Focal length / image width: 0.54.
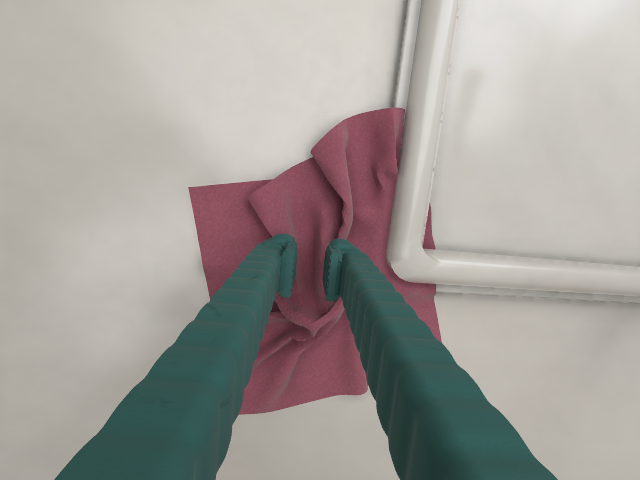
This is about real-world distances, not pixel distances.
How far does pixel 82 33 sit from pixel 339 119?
0.744 ft

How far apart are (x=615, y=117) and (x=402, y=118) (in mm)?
255

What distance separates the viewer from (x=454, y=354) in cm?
41.6

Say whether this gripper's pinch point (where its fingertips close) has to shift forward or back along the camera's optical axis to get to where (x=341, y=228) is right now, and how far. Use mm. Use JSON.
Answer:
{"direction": "forward", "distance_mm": 37}

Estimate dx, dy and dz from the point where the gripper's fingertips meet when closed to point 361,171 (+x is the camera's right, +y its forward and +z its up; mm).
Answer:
(50, 56, 90)

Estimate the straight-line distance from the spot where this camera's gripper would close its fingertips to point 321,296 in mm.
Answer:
60

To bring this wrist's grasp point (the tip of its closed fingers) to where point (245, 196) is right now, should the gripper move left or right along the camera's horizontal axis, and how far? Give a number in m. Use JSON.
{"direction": "left", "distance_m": 0.063}

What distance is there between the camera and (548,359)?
446 millimetres

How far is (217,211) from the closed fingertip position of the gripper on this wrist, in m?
0.11

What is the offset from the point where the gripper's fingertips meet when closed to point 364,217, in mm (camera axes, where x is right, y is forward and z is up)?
(53, 55, 44)

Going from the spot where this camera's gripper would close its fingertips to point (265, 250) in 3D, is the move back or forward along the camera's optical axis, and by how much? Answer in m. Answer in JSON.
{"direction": "back", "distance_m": 0.038}

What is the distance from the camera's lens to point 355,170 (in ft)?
1.17

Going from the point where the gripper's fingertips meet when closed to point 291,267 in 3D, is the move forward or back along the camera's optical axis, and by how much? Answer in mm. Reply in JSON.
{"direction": "back", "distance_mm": 34}

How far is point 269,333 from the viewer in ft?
1.20

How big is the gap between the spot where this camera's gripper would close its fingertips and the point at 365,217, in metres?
0.09

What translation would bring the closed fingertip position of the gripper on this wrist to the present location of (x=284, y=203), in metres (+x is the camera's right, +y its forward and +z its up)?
(-0.025, 0.035, 0.056)

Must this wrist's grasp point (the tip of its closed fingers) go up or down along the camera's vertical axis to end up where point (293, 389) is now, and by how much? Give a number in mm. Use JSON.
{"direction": "down", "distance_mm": 138}

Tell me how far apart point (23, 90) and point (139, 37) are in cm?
10.3

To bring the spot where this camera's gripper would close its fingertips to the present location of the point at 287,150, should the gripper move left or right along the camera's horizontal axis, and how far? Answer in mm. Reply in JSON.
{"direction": "left", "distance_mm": 23}

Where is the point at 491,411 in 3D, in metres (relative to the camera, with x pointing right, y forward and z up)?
(0.044, 0.092, -0.044)
